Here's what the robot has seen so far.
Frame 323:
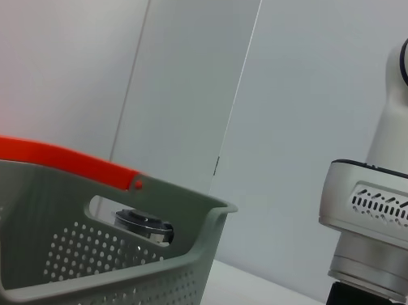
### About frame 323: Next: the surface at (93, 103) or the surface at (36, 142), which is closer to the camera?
the surface at (36, 142)

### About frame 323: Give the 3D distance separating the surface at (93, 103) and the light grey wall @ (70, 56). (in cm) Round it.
8 cm

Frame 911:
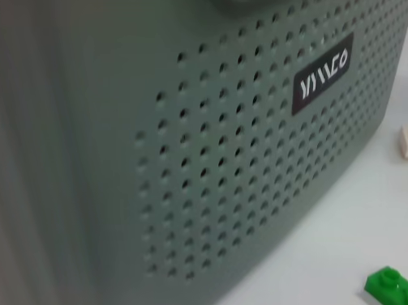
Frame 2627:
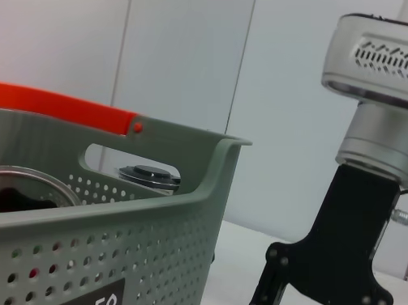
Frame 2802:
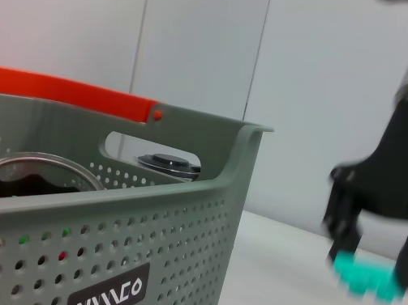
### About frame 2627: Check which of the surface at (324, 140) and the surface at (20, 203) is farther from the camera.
the surface at (324, 140)

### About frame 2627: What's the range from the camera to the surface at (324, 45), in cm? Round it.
93 cm

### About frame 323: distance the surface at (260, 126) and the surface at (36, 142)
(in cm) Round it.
59 cm

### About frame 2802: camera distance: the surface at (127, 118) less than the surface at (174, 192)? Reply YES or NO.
NO

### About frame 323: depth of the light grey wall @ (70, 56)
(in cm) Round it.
60 cm

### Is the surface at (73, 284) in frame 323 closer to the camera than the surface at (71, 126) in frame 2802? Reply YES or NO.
YES

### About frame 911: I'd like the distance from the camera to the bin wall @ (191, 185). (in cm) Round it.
19 cm

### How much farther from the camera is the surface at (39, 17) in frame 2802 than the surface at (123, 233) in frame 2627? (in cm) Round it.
25 cm

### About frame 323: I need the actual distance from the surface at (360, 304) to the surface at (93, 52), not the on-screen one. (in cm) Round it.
43 cm

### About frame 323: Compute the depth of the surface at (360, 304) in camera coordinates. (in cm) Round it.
41 cm

